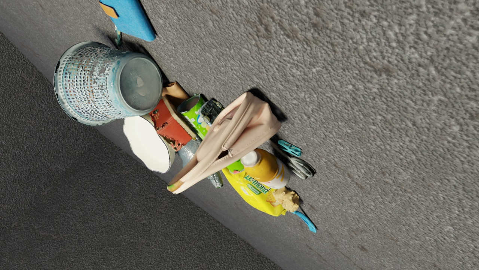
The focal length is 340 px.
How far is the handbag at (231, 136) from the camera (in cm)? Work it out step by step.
Edges: (167, 186), (269, 106)
True size ≈ 25.4 cm
Apparent size = √((269 - 167)² + (186 - 106)²) = 130 px
Distance = focal length · true size / apparent size = 340 · 25.4 / 130 = 66.4 cm
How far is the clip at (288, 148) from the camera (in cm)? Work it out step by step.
Edges: (277, 142), (301, 154)
True size ≈ 5.7 cm
Apparent size = √((301 - 277)² + (154 - 142)²) = 27 px
Distance = focal length · true size / apparent size = 340 · 5.7 / 27 = 71.8 cm
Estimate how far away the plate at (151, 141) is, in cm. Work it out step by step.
Edges: (128, 117), (167, 172)
True size ≈ 20.1 cm
Apparent size = √((167 - 128)² + (172 - 117)²) = 67 px
Distance = focal length · true size / apparent size = 340 · 20.1 / 67 = 102.0 cm
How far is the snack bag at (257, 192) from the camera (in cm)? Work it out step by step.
Edges: (221, 170), (286, 212)
True size ≈ 23.6 cm
Apparent size = √((286 - 221)² + (212 - 170)²) = 77 px
Distance = focal length · true size / apparent size = 340 · 23.6 / 77 = 104.2 cm
